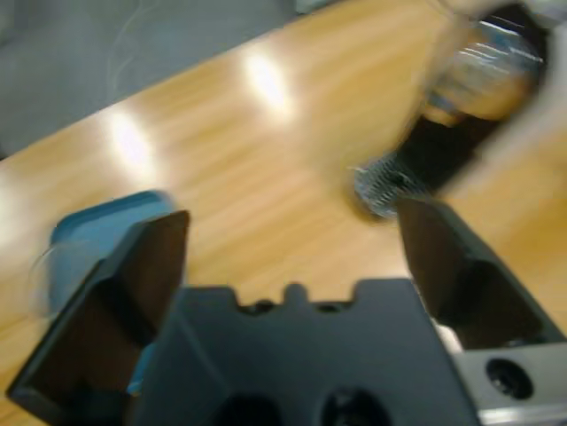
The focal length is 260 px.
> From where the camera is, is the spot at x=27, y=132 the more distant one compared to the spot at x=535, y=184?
yes
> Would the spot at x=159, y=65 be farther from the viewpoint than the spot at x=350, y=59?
yes
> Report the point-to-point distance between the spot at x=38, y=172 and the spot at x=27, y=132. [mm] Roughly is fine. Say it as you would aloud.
one thousand six hundred five millimetres
